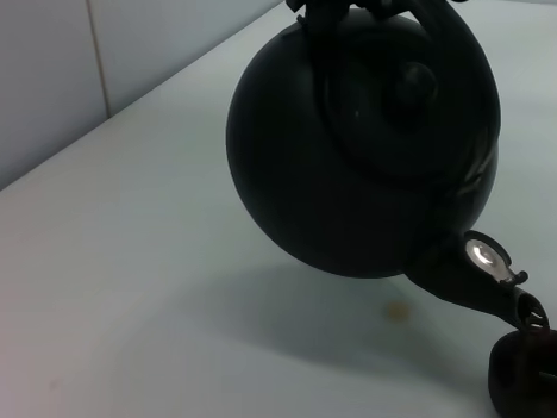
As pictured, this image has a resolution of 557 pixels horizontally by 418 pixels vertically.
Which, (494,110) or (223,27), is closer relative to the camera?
(494,110)

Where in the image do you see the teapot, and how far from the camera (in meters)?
[358, 153], 0.292 meters

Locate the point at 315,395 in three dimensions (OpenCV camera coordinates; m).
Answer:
(0.018, 0.088, 0.346)

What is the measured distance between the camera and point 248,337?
381mm

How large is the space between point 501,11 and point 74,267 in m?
0.57

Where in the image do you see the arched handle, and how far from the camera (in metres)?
(436, 23), 0.277 metres

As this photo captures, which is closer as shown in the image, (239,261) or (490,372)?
(490,372)

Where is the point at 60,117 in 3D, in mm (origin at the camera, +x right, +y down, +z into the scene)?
(-168, -71, 565)

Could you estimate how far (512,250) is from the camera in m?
0.43

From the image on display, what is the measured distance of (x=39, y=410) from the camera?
0.35 m

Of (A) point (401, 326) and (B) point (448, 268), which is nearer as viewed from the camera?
(B) point (448, 268)

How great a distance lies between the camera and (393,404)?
0.34 metres

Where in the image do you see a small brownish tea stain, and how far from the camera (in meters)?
(396, 310), 0.392 meters

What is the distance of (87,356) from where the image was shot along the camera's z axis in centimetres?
37.6

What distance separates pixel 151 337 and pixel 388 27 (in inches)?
8.01

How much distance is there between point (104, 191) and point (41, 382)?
17.8cm

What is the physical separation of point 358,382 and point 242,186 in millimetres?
113

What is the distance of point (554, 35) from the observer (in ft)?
2.39

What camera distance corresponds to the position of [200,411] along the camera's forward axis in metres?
0.34

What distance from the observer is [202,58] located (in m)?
0.71
